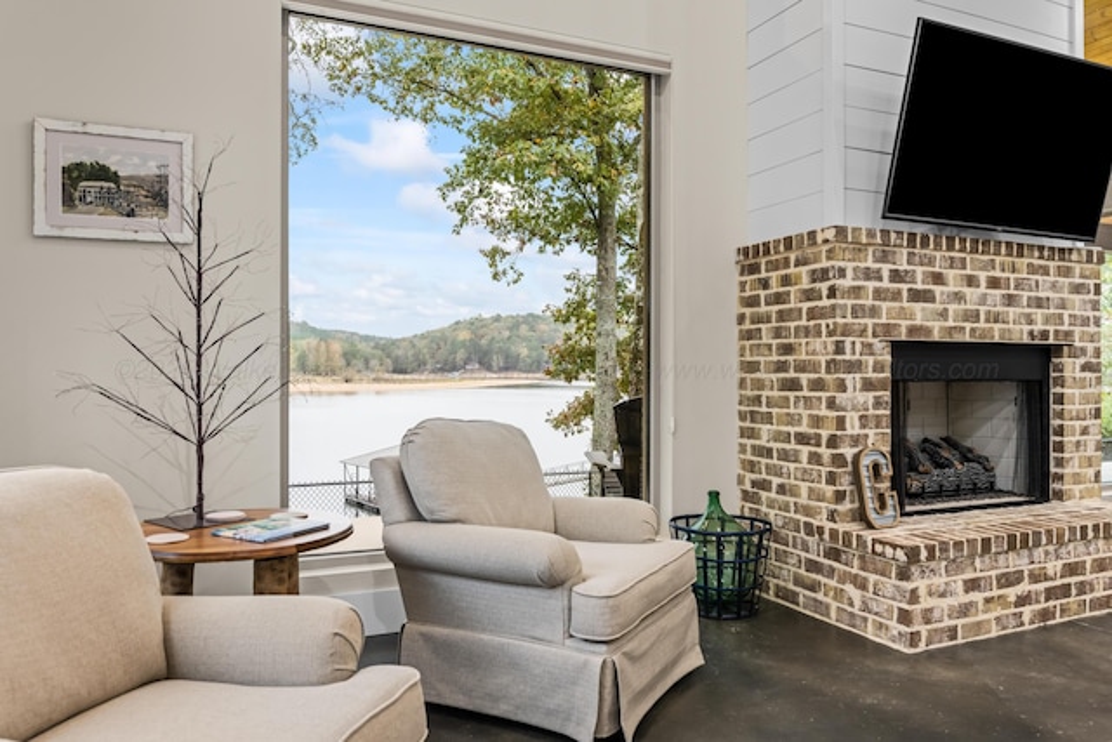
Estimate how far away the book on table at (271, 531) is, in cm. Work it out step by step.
Edges: (222, 537), (327, 521)
Real size ≈ 30.1 cm
Apparent size = √((327 - 222)² + (537 - 521)²) = 106 px
Focal length ≈ 870 px
Depth = focal length · real size / apparent size = 870 · 30.1 / 106 = 247.0 cm
